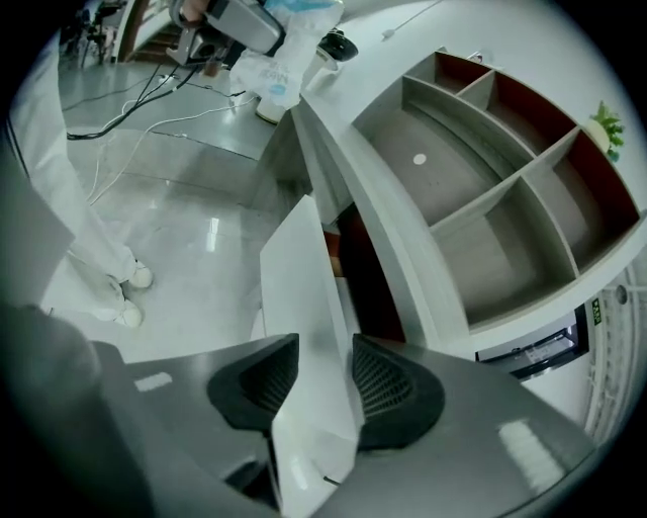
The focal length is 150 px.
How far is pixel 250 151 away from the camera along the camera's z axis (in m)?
0.756

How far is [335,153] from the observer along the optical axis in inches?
4.98

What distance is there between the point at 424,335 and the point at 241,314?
0.747m

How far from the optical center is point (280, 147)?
622 millimetres

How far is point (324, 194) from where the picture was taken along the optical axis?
0.685 ft

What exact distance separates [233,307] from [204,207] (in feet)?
1.989

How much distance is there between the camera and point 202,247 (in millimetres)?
657

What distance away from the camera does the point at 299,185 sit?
2.744 feet

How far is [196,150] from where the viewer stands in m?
0.588

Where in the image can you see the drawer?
(303, 292)

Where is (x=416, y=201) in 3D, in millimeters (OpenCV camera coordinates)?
(327, -197, 470)

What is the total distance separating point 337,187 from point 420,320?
178 mm

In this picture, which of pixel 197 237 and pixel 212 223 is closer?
pixel 197 237

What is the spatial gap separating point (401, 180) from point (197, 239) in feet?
3.220

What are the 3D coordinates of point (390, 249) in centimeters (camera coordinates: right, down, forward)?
(3.8, -0.5, 8.0)

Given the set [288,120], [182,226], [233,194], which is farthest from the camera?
[233,194]

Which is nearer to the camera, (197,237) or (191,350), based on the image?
(191,350)

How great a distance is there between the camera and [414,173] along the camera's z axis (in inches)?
18.73
